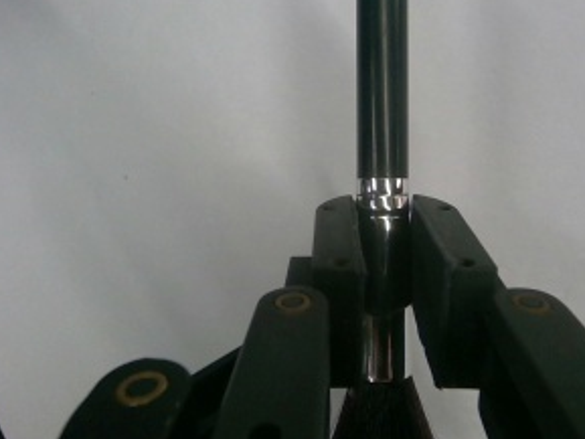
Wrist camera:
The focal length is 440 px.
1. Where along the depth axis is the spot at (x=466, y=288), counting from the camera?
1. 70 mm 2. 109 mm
1
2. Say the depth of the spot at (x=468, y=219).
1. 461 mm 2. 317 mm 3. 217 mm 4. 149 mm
4
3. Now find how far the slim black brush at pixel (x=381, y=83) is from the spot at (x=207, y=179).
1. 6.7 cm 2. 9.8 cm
2
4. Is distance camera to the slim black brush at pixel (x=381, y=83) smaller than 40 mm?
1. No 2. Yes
1
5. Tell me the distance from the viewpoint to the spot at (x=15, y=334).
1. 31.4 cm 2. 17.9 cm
2
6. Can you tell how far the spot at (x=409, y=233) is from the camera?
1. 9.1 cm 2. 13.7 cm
1
